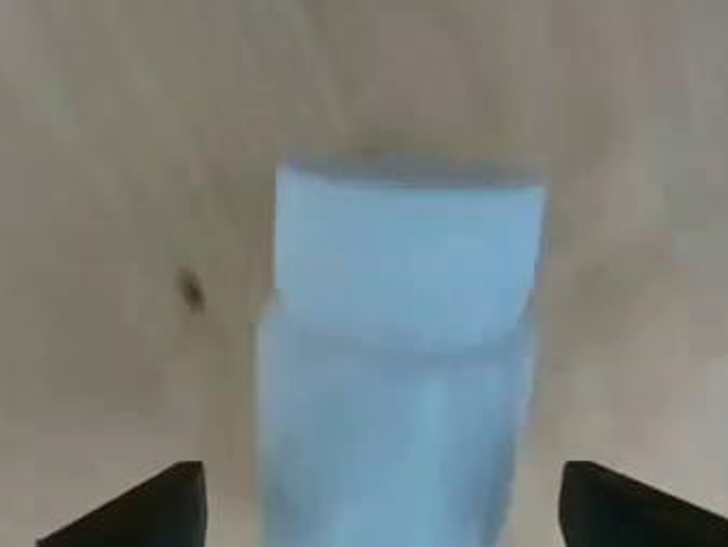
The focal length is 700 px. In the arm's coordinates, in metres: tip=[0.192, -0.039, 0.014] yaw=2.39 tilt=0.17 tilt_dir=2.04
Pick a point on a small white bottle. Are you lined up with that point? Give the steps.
Small white bottle: pixel (397, 433)
Where the gripper would land: (381, 488)
Error right in the picture ≈ 0.000 m
Error up in the picture ≈ 0.014 m
Picture right, in the arm's axes = (cos(yaw), sin(yaw)) = (cos(2.39), sin(2.39)) = (-0.731, 0.683)
Picture up, in the arm's axes = (-sin(yaw), cos(yaw)) = (-0.683, -0.731)
Move = error right × picture right + error up × picture up = 0.000 × (-0.731, 0.683) + 0.014 × (-0.683, -0.731) = (-0.010, -0.010) m
New position = tip + move = (0.192, -0.039) + (-0.010, -0.010) = (0.182, -0.049) m
Distance to move = √((-0.010)² + (-0.010)²) = 0.014 m
Lined up (within 0.02 m)? 0.014 < 0.02, so yes
